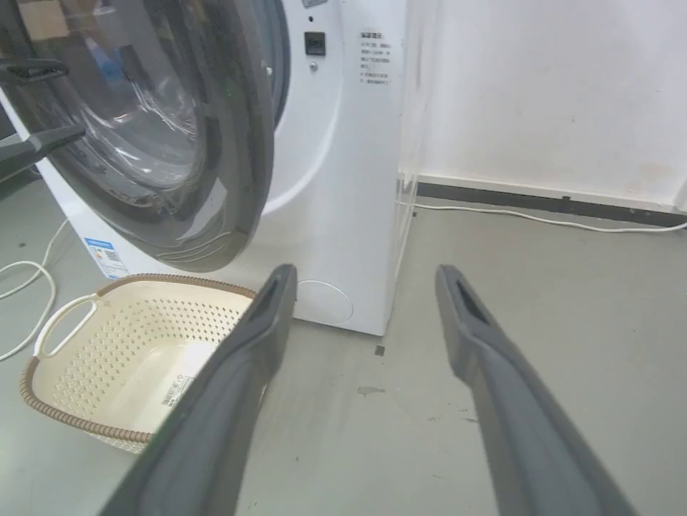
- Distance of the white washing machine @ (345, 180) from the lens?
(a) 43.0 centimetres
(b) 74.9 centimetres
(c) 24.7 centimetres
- (a) 43.0 centimetres
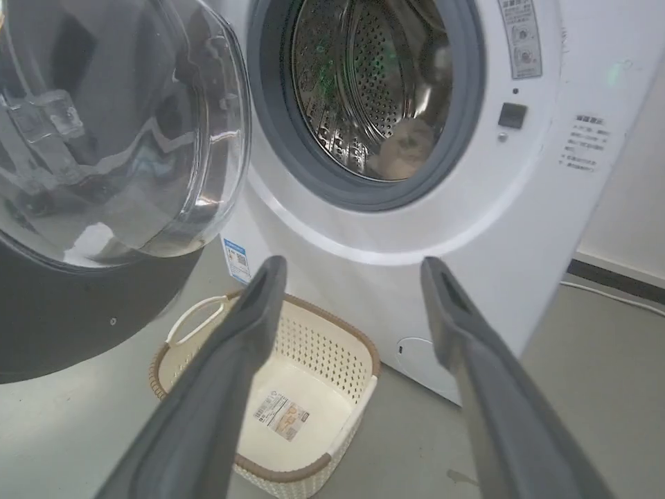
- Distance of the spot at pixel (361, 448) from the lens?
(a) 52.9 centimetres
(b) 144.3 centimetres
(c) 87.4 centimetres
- (a) 52.9 centimetres
